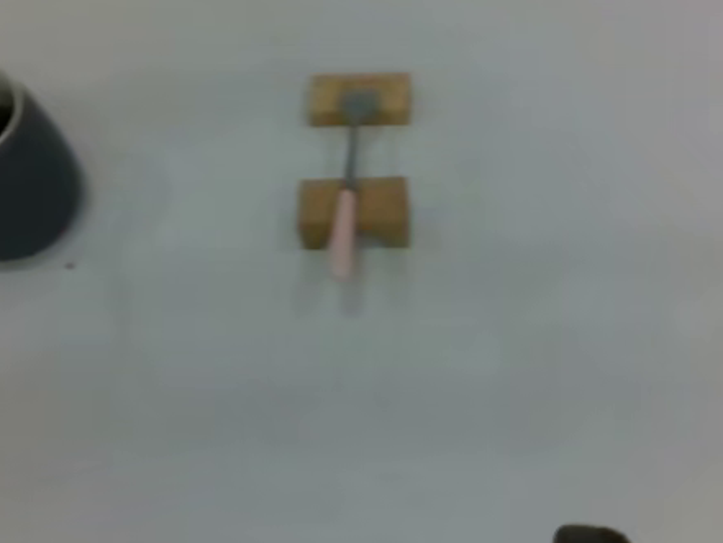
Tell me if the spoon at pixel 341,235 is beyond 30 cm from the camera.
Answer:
Yes.
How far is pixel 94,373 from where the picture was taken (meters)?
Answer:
Approximately 0.529 m.
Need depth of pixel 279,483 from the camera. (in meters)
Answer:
Approximately 0.489 m.
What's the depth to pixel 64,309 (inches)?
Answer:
Approximately 21.7 in.
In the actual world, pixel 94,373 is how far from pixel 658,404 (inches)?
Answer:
Approximately 11.4 in.
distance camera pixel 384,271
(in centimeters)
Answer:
Approximately 54.4 cm.
